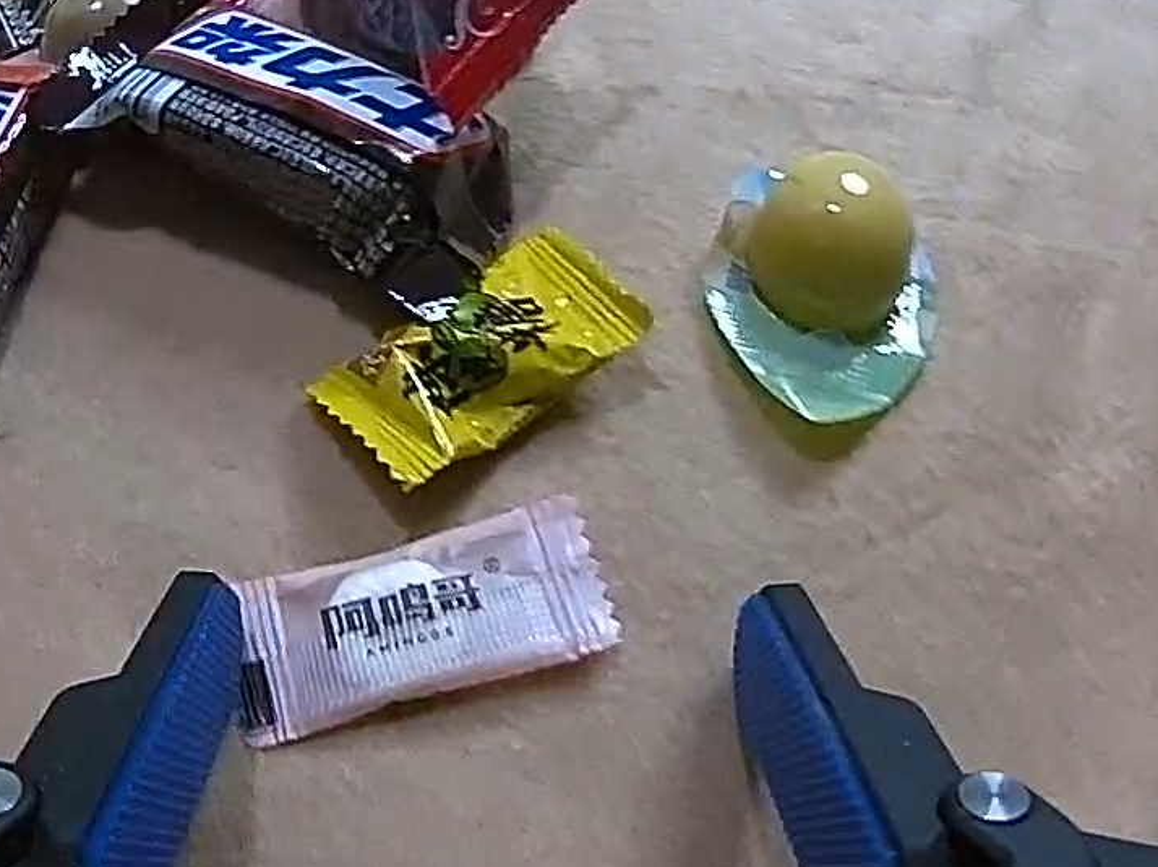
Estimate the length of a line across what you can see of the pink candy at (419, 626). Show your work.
True size ≈ 1.9 cm
Edges: (399, 550), (437, 694)
Size in pixels = √((437 − 399)² + (694 − 550)²) = 149 px
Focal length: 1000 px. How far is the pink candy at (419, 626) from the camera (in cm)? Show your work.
Depth = focal length × true size ÷ size in pixels = 1000 × 1.9 ÷ 149 = 12.8 cm
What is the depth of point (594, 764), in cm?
11.7
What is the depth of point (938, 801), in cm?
7.4
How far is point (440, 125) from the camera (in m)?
0.149
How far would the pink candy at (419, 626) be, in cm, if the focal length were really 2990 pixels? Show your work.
Depth = focal length × true size ÷ size in pixels = 2990 × 1.9 ÷ 149 = 38.1 cm
